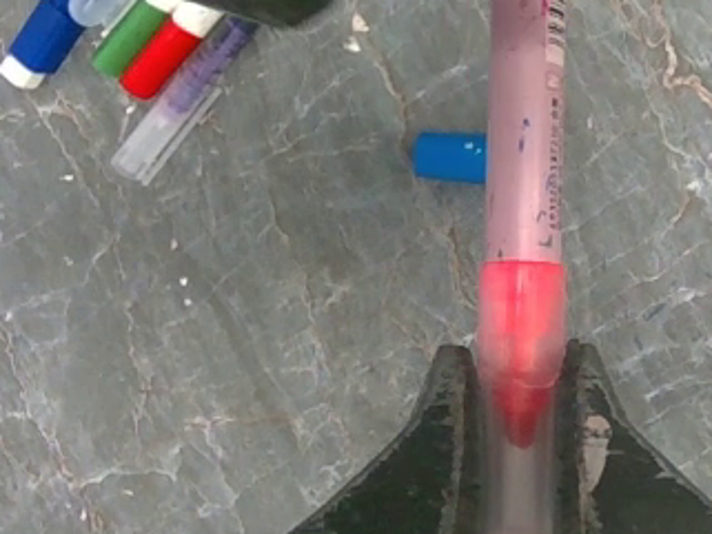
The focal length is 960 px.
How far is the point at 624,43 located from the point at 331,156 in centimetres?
10.4

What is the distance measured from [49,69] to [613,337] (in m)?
0.214

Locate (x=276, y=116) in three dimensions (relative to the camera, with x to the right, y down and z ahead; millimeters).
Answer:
(-25, -51, 333)

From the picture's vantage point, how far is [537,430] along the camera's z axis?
10.5 centimetres

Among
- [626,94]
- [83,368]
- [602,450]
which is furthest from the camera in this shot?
[83,368]

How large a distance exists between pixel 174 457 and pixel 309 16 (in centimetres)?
23.0

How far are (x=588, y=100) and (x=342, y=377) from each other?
0.128 meters

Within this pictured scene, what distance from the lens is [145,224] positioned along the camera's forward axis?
14.04 inches

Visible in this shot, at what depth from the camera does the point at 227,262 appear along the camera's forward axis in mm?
349

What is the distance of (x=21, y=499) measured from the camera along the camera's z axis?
39.4 centimetres

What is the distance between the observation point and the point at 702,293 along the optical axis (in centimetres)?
29.5

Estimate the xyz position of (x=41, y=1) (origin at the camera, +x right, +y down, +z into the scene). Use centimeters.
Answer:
(-10.3, -8.9, 34.3)

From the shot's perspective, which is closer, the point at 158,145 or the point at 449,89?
the point at 449,89

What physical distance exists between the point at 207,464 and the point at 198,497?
14 millimetres

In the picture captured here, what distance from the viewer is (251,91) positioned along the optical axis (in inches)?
13.17

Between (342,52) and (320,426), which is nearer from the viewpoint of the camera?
(342,52)

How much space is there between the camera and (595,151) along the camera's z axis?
29.9cm

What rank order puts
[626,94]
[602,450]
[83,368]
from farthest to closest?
[83,368], [626,94], [602,450]

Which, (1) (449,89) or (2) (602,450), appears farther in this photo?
(1) (449,89)

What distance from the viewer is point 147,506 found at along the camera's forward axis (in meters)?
0.377

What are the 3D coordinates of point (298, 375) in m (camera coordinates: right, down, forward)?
(-0.019, 0.038, 0.347)

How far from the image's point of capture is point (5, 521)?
399mm

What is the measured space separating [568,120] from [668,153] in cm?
3.4
